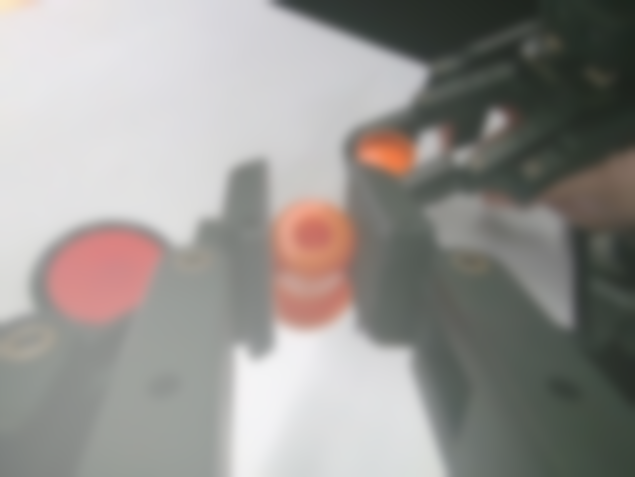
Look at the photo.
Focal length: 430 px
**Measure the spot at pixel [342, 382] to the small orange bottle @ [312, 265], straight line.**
About 13 cm

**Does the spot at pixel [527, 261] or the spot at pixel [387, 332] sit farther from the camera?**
The spot at pixel [527, 261]

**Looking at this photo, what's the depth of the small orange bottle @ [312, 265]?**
About 10 cm

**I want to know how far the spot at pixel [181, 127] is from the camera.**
About 30 cm

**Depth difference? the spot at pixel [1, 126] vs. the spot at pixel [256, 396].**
About 7 cm

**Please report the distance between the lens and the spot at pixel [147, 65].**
About 34 cm

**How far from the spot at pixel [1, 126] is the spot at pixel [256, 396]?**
About 24 cm

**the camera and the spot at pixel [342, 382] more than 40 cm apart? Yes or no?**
No

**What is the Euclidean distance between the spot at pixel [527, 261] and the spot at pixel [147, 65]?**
About 32 cm

